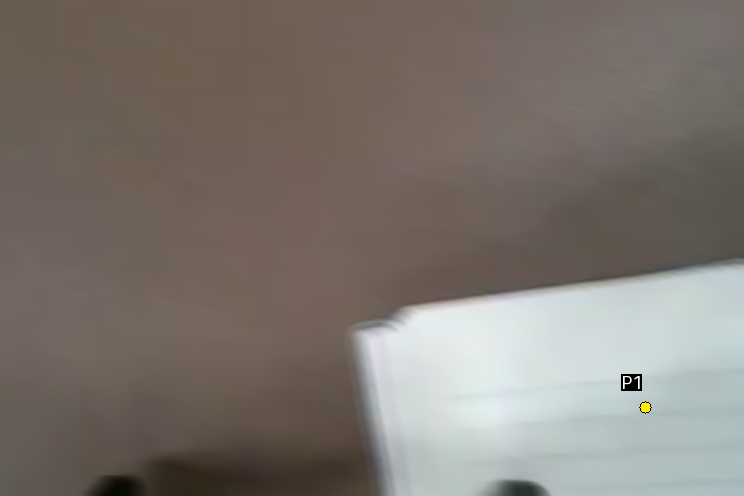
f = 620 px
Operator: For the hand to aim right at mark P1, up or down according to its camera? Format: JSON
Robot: {"answer": "up"}
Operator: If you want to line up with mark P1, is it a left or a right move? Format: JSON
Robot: {"answer": "right"}
